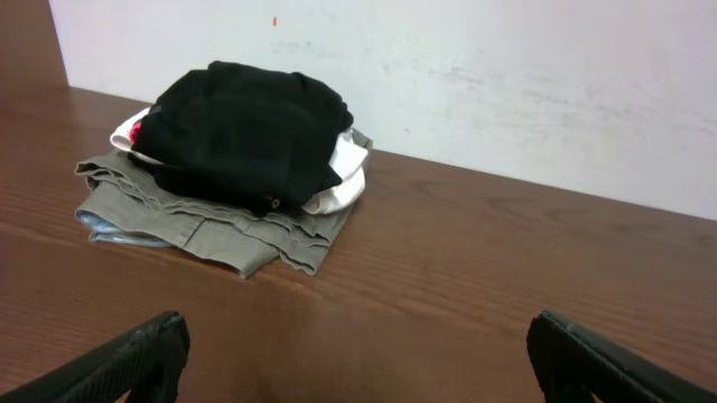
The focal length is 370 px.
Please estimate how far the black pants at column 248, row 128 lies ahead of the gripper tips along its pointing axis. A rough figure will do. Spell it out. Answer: two hundred twenty-seven millimetres
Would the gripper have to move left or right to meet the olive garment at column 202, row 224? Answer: left
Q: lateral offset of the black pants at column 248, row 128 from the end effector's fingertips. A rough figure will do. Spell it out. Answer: left by ninety-four millimetres
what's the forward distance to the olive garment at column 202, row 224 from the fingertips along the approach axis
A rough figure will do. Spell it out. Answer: two hundred fourteen millimetres
